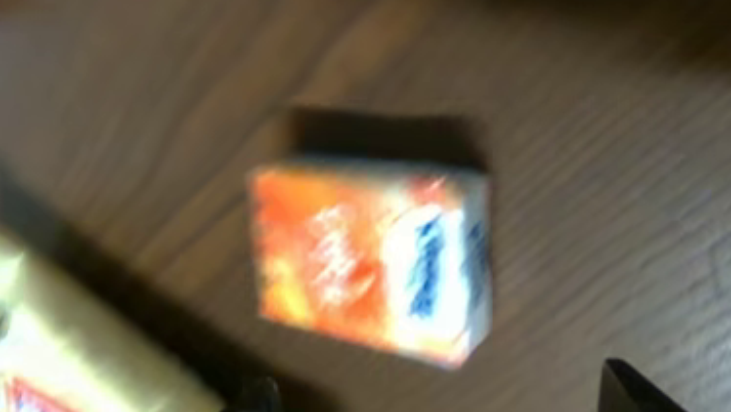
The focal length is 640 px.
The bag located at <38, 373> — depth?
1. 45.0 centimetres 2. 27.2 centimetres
2
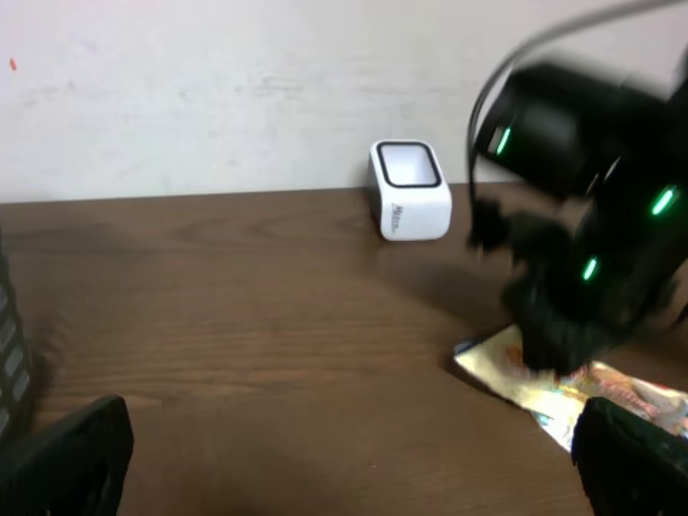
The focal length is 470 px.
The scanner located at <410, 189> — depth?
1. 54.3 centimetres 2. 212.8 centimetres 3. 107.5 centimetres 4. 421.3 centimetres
1
